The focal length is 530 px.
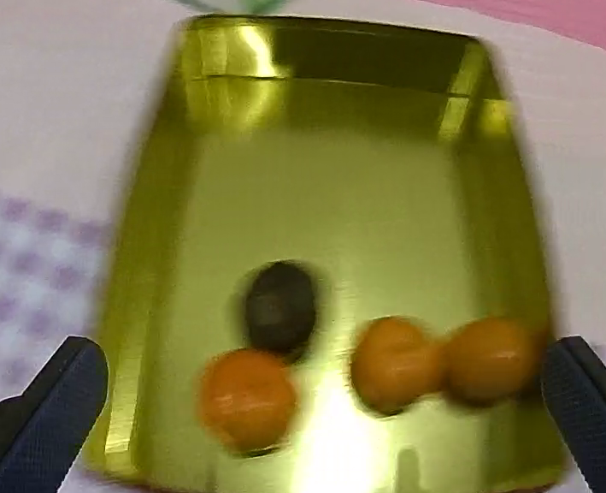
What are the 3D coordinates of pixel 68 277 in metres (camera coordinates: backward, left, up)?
(-0.240, 0.114, -0.017)

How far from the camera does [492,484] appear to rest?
20.2 centimetres

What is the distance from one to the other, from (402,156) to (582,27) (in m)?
0.23

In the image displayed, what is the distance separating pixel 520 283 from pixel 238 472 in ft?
0.49

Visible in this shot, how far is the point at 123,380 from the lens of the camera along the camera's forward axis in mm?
210

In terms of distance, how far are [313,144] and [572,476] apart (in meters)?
0.22

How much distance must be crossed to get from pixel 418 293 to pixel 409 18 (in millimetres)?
216

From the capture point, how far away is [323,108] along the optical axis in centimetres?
29.8

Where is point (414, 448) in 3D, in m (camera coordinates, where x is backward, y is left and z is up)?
(-0.211, -0.046, -0.087)

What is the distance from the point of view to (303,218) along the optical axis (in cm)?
26.3

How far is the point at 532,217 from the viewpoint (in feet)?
0.72

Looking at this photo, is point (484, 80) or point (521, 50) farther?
point (521, 50)

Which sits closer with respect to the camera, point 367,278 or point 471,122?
point 367,278

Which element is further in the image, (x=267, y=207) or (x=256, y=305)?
(x=267, y=207)

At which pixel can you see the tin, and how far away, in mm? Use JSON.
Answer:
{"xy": [329, 157], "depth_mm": 281}

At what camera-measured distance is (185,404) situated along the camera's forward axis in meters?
0.22

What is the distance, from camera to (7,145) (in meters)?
0.28

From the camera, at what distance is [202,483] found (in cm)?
20.0
